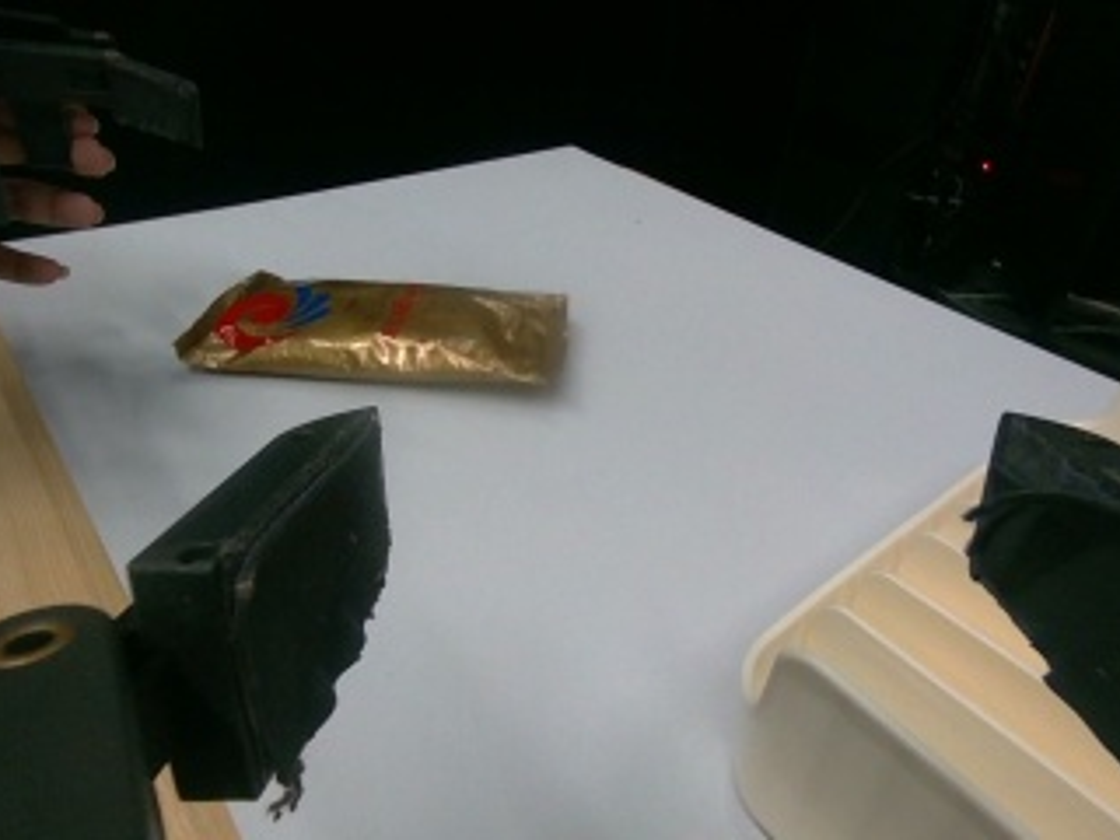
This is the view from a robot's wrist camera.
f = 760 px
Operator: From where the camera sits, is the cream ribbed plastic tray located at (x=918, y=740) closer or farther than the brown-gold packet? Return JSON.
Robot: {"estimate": "closer"}
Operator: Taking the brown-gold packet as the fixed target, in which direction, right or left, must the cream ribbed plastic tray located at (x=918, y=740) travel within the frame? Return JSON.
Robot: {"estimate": "left"}
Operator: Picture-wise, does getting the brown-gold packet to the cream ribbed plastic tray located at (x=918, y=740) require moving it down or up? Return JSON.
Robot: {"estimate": "down"}
